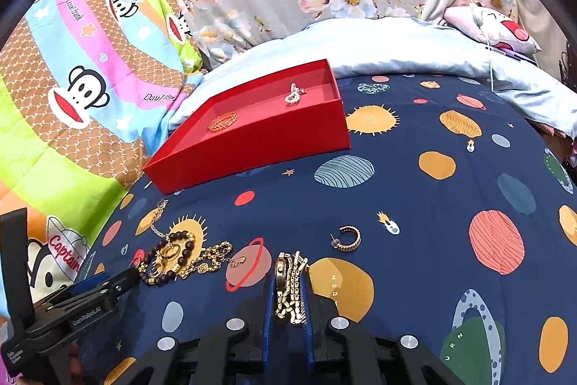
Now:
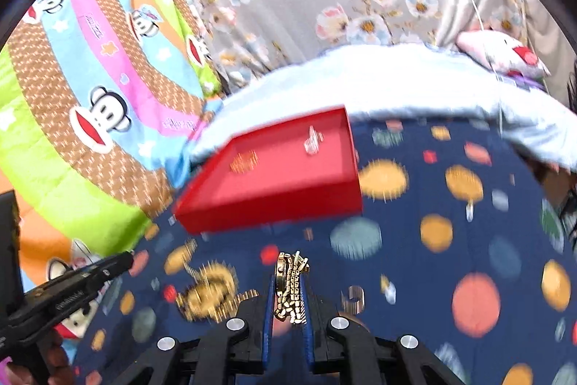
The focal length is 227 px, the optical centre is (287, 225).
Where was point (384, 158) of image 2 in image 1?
[372, 105]
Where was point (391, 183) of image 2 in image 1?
[381, 125]
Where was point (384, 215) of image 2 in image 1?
[376, 153]
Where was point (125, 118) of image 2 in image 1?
[104, 95]
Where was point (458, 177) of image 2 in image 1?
[454, 120]
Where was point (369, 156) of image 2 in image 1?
[354, 103]
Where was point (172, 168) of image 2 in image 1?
[149, 137]
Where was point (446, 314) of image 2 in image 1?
[464, 252]
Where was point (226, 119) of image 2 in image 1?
[206, 89]
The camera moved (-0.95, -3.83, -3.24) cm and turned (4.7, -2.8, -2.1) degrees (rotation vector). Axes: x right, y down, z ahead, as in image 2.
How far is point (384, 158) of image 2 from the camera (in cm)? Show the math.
In image 1: (372, 105)
Lens distortion: too large to triangulate
Depth by eye ~ 28.5 cm
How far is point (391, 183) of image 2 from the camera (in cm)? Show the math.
In image 1: (381, 125)
Lens distortion: too large to triangulate
Depth by eye ~ 24.7 cm
